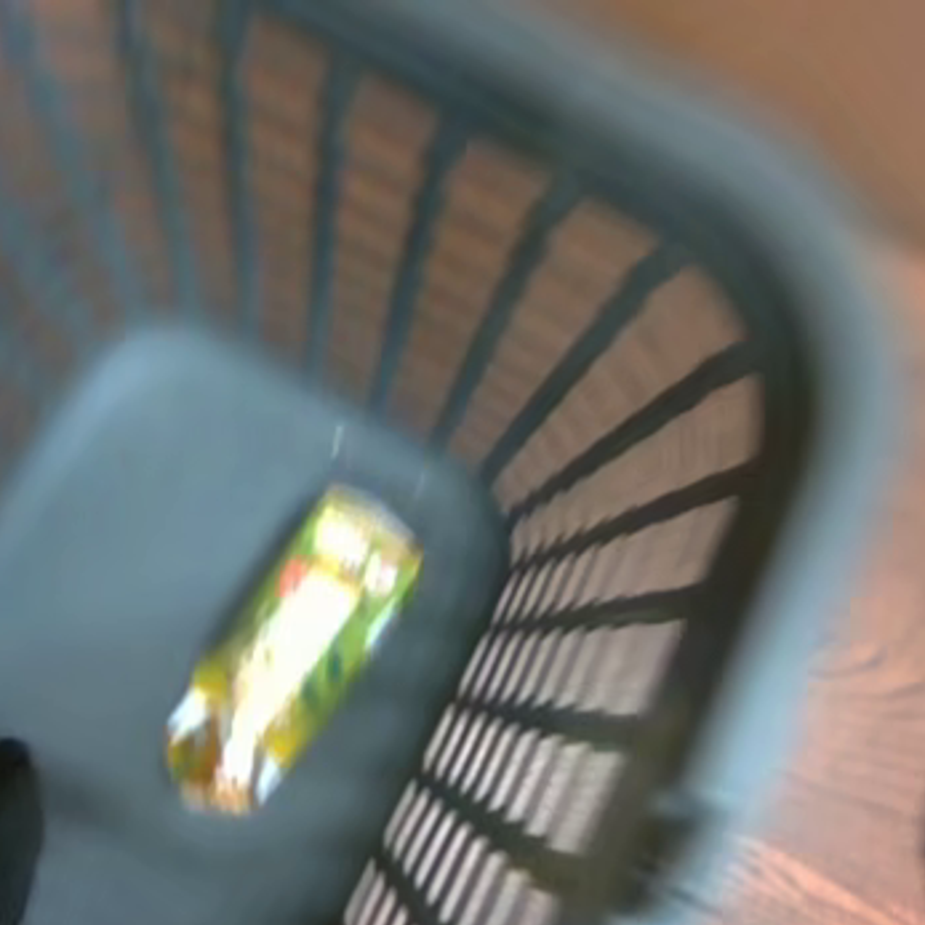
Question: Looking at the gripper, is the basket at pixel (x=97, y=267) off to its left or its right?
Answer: left

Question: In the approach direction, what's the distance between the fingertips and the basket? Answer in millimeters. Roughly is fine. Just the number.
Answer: 295

